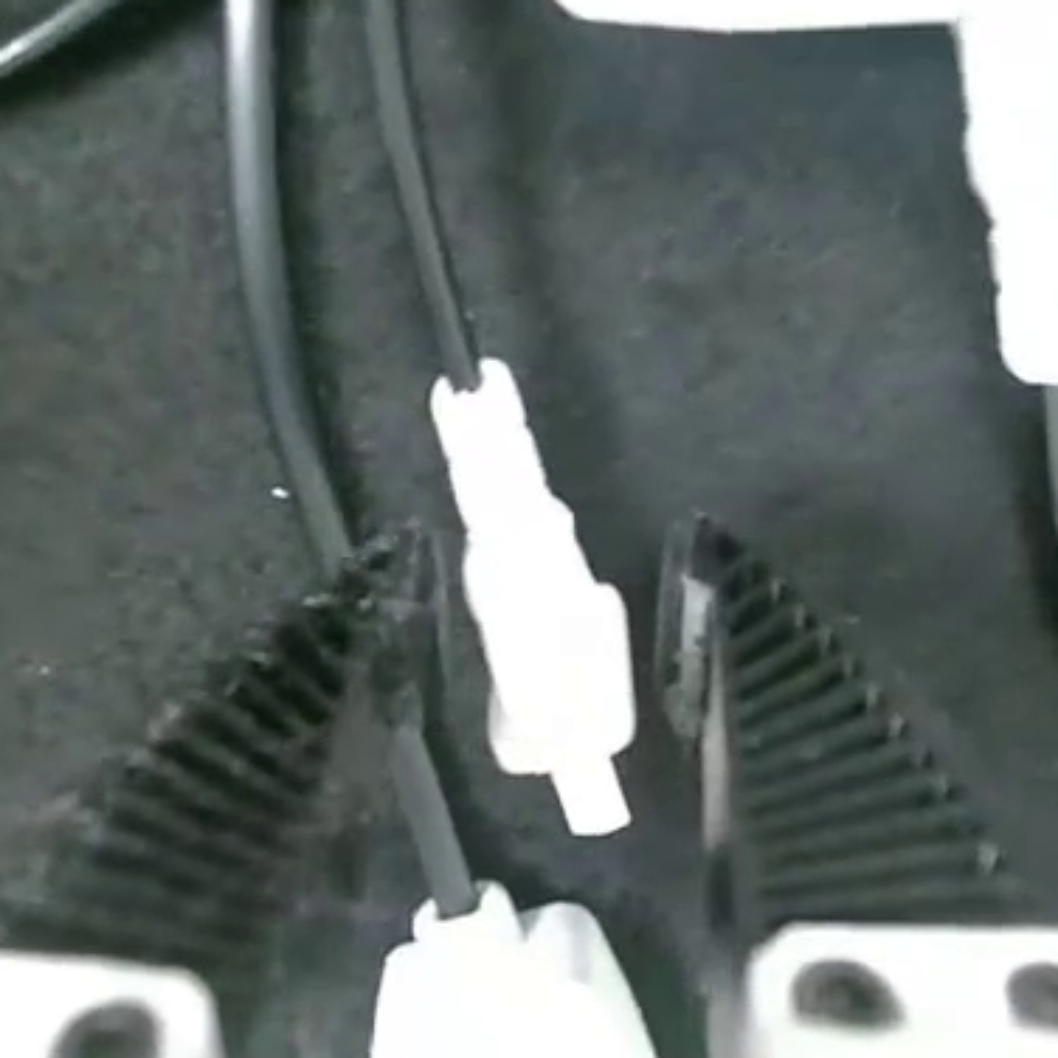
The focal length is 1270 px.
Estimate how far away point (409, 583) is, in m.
0.120
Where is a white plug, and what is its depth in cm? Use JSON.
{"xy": [505, 1000], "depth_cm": 14.8}
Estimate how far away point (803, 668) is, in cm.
10.6
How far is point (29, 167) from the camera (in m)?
0.125
